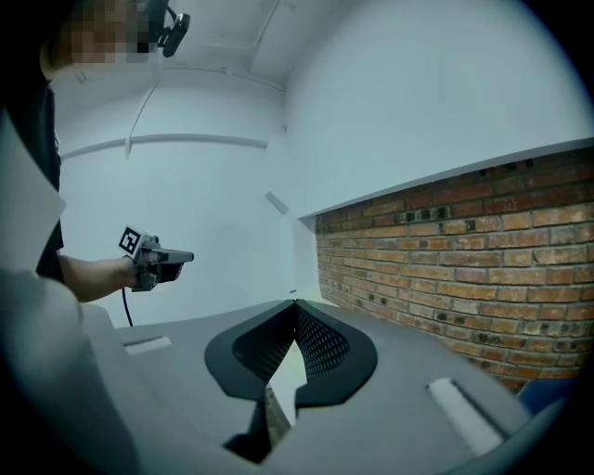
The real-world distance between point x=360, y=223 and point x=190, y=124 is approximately 1566 mm.
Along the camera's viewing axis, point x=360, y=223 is 749 mm out.
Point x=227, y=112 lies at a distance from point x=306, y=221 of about 1279 mm.
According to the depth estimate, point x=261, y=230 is 1099 mm from the camera.
